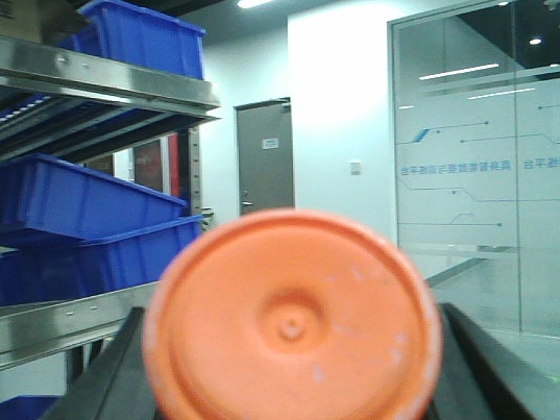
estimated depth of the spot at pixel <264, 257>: 0.087 metres
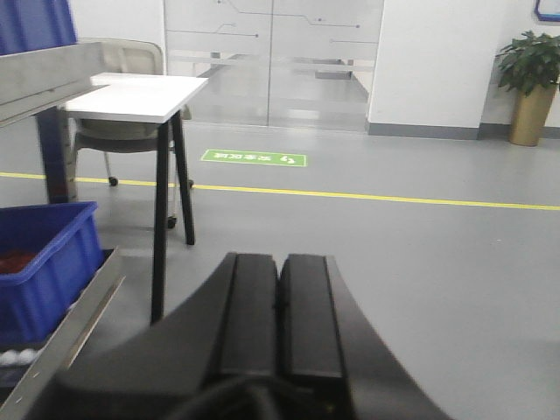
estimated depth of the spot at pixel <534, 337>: 1.516 metres
